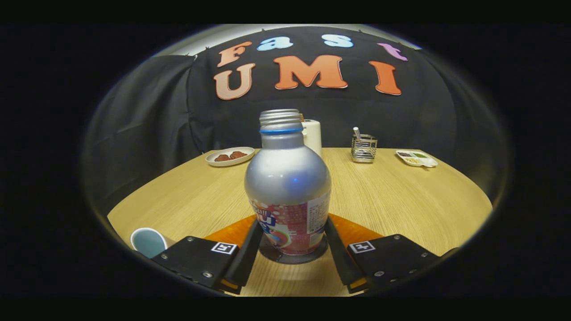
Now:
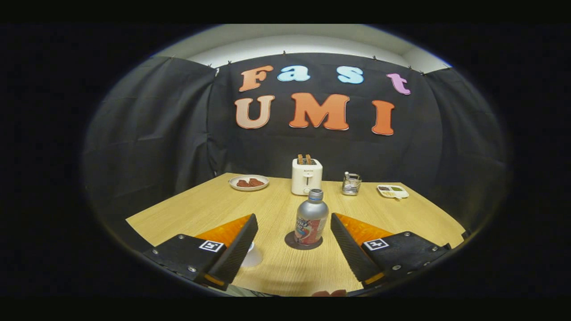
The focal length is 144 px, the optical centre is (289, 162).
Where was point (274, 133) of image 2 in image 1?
[259, 99]
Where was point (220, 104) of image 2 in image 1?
[199, 83]
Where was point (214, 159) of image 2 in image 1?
[199, 139]
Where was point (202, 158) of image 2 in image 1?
[185, 140]
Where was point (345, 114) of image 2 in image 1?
[340, 72]
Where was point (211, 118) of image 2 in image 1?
[192, 98]
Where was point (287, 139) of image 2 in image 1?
[275, 103]
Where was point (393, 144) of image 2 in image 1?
[403, 105]
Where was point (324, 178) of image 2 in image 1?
[324, 143]
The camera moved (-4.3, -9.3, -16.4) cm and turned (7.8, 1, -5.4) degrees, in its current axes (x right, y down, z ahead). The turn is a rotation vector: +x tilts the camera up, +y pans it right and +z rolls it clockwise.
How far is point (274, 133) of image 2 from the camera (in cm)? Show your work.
In image 1: (259, 99)
Lens distortion: too large to triangulate
Depth by eye ≈ 92.0 cm
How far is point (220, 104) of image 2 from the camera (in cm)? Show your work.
In image 1: (199, 83)
Lens distortion: too large to triangulate
Depth by eye ≈ 93.3 cm
